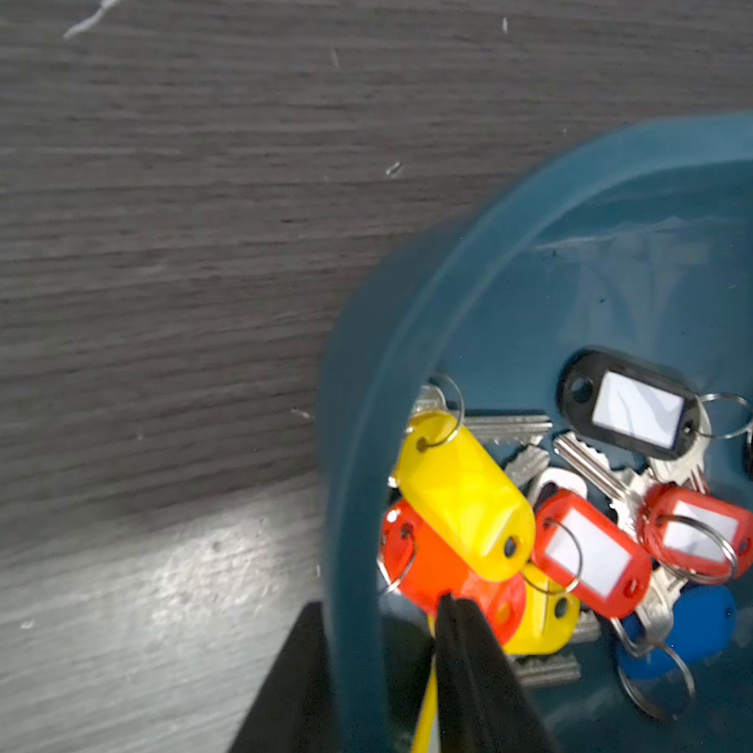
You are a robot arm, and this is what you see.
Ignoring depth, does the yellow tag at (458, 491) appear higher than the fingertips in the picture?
yes
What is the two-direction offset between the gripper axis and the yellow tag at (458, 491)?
right by 18 millimeters and up by 12 millimeters
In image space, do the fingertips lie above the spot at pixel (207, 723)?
yes
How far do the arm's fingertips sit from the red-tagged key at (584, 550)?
63 millimeters
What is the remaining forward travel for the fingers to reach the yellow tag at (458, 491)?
23 millimeters
